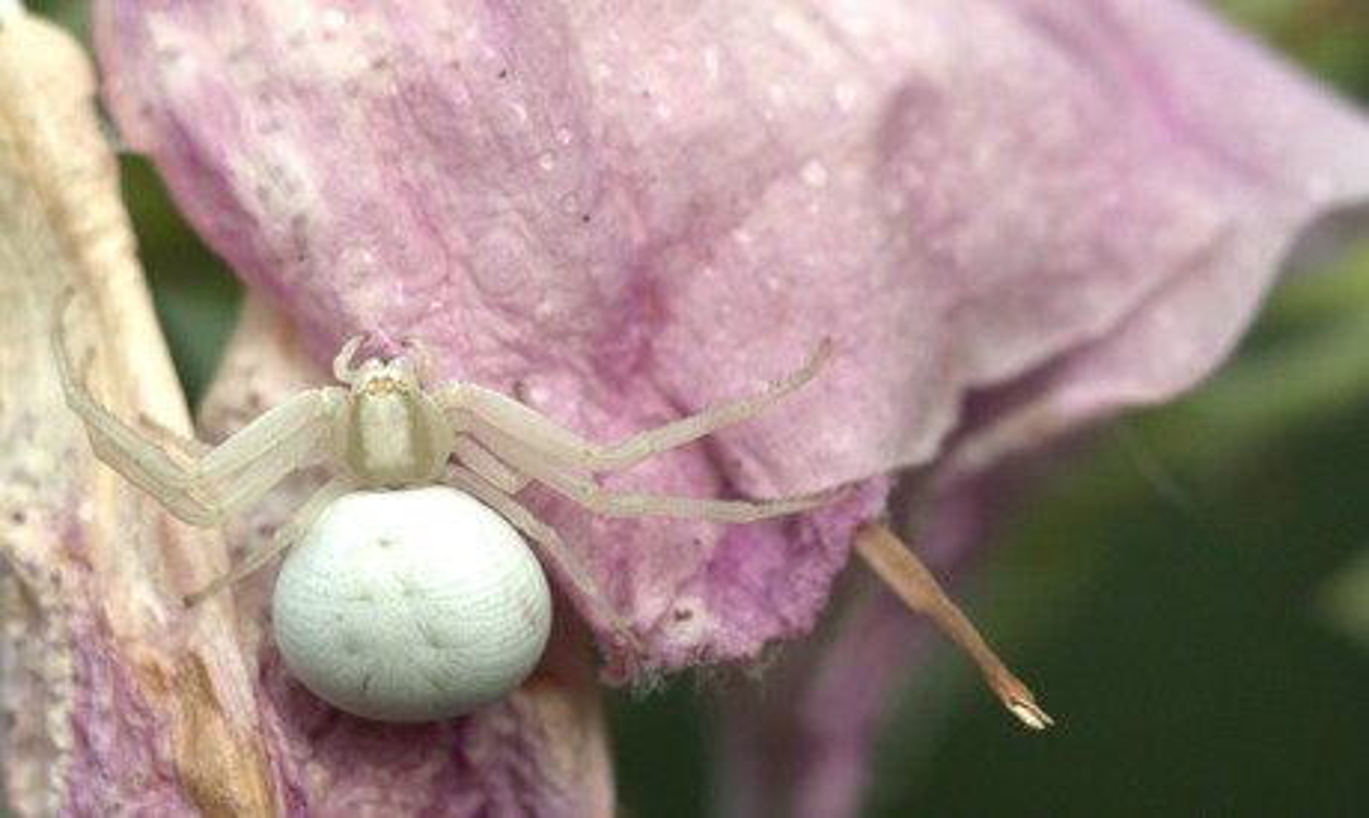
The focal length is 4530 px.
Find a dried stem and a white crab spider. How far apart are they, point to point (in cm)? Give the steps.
Dried stem: at (944, 617), depth ≈ 12.3 cm
White crab spider: at (403, 530), depth ≈ 11.8 cm
Gap across the image ≈ 1.5 cm
Depth gap = 12.3 - 11.8 = 0.5 cm
Distance = √(gap across the image² + depth gap²) = √(1.5² + 0.5²) = 1.6 cm
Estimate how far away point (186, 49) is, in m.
0.12
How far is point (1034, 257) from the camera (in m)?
0.13
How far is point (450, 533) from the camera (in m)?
0.12
